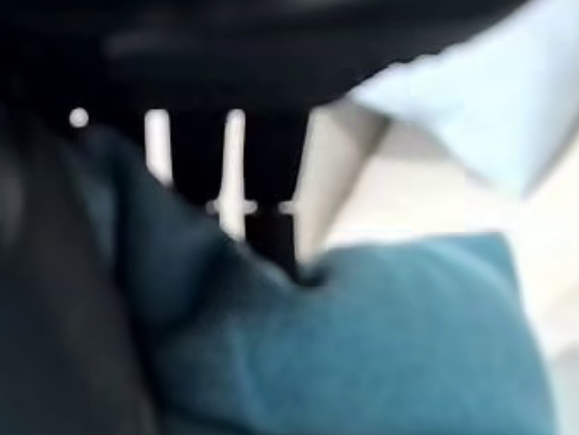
Measured from the camera, the point at (530, 388) is 12 centimetres away.
Measured from the camera, the point at (475, 348) is 12 centimetres away.
Measured from the camera, the point at (302, 413) is 10 centimetres away.
Measured from the camera, the point at (303, 154) is 11 centimetres away.
Measured from the camera, the point at (286, 331) is 10 centimetres away.
